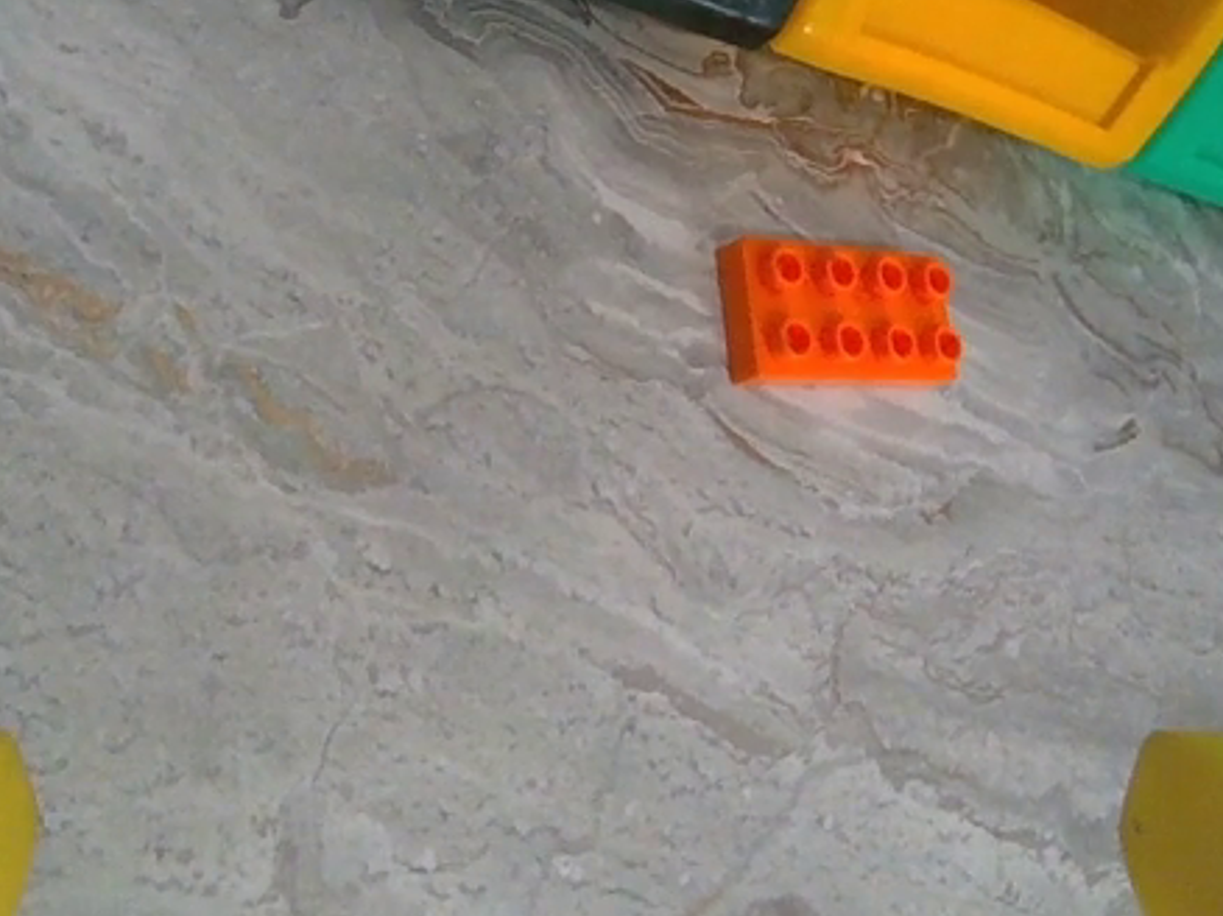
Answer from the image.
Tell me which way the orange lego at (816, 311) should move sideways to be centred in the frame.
left
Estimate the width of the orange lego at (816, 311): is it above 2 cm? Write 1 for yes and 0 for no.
1
